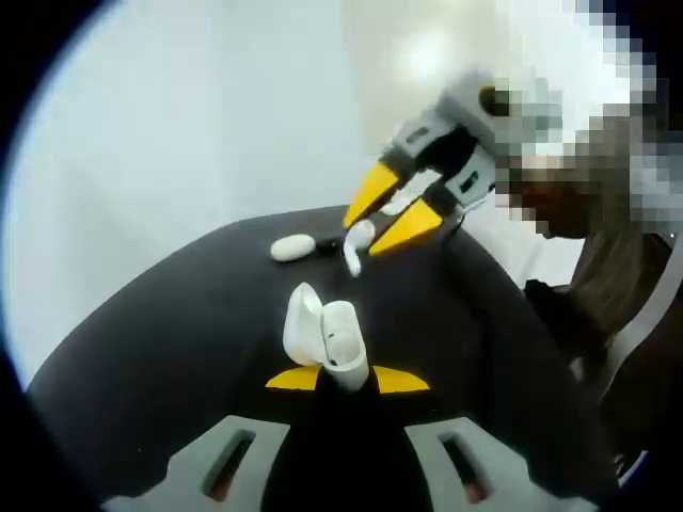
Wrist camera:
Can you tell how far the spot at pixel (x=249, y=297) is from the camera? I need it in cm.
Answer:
22.3 cm
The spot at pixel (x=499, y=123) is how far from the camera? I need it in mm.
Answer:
105 mm
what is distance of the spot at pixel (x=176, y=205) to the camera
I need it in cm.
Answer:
49.0 cm
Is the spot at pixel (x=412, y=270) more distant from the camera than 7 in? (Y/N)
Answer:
Y
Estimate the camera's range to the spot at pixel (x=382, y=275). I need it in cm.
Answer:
23.2 cm
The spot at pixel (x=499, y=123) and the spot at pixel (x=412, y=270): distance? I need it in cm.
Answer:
16.9 cm
